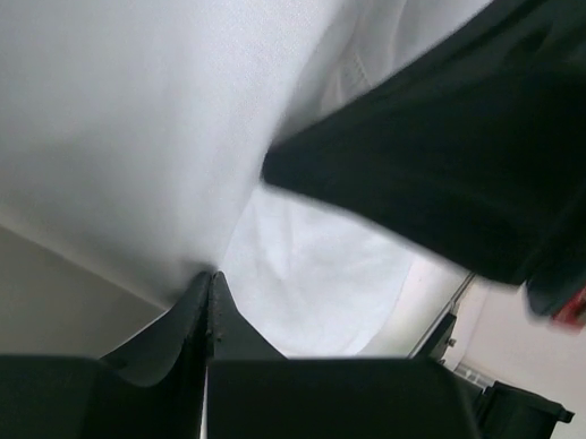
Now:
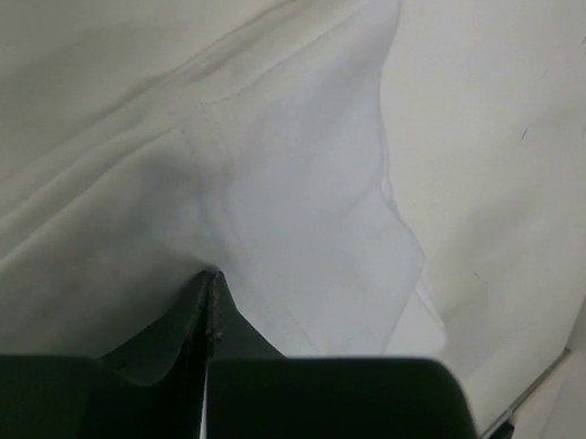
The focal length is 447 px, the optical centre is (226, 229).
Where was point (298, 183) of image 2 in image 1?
[151, 94]
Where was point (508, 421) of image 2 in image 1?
[450, 311]
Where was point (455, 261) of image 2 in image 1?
hidden
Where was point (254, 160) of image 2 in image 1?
[54, 62]
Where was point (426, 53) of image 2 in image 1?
out of view
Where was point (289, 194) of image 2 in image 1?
[138, 111]
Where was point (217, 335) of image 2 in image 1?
on the gripper
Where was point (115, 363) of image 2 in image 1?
on the gripper
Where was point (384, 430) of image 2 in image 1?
on the gripper
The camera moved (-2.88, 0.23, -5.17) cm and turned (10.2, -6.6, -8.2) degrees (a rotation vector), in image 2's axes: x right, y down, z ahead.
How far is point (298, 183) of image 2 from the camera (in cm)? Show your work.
In image 1: (151, 94)
Lens distortion: small
Without the rotation = (151, 94) rotated by (-10.2, 6.6, 8.2) degrees = (218, 173)
Disparity in x = 218 - 298 = -80 px
Pixels from centre = 218 - 226 = -8 px
Depth = (focal length * move right - pixels from centre * move ahead) / disparity = (447 * (-2.88) - (-8) * (-5.17)) / (-80) = (-1287.36 - 41.36) / (-80) = -1328.72 / (-80) = 16.6 cm
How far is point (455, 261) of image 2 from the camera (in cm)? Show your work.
In image 1: hidden, so can't triangulate
Depth ~ 28.0 cm
